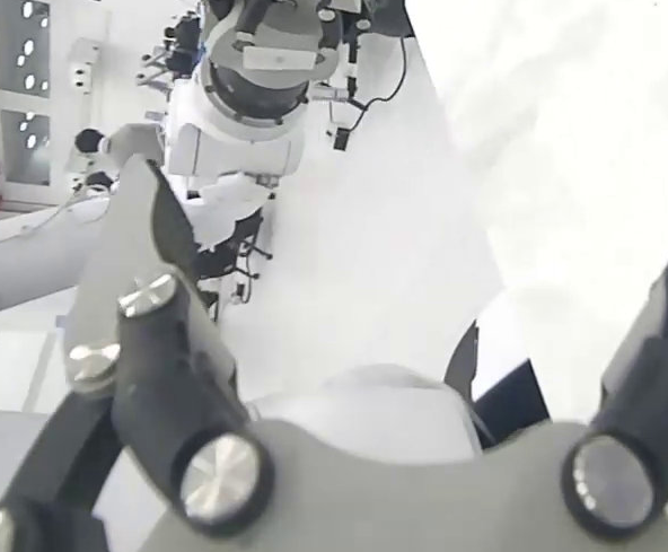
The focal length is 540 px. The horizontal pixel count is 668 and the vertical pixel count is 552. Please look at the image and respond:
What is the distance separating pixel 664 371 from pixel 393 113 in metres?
2.28

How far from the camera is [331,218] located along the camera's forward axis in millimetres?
3024

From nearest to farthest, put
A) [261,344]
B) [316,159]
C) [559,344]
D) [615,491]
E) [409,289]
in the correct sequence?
[615,491] < [559,344] < [409,289] < [316,159] < [261,344]

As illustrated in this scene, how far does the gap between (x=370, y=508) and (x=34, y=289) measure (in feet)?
2.04

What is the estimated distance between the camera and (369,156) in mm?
2475

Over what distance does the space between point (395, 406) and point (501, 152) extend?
27.7 centimetres

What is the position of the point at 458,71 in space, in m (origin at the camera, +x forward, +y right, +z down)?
(0.403, 0.108, -0.174)

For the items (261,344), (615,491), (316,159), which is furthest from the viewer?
(261,344)

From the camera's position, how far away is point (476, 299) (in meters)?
1.60

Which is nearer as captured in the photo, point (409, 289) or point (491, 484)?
point (491, 484)

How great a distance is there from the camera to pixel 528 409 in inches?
33.10

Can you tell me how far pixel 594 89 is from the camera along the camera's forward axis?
26.0cm

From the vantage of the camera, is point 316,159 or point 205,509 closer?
point 205,509

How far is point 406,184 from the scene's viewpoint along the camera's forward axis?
2.07 m

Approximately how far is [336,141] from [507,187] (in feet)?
8.55

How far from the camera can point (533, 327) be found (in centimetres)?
30.9

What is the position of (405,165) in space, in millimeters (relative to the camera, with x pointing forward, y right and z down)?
(2077, 309, -464)

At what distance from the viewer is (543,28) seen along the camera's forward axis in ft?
0.98

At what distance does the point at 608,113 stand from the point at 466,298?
1.44 metres

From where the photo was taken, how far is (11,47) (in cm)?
557.7

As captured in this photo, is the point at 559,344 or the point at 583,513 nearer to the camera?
the point at 583,513

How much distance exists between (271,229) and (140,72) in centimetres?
271.7

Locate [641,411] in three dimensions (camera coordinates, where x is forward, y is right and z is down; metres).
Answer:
(0.065, 0.039, 0.017)
